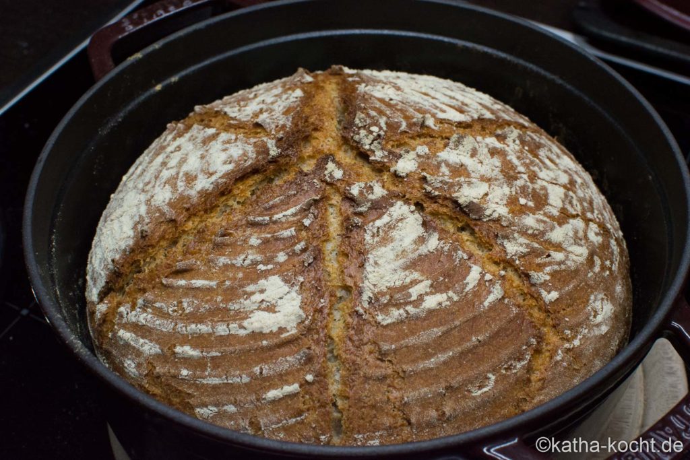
Let me know the depth of the round rustic bread. I need it in inches.
Estimated at 16.3 in.

The round rustic bread: how long (inches)?
Approximately 9.1 in.

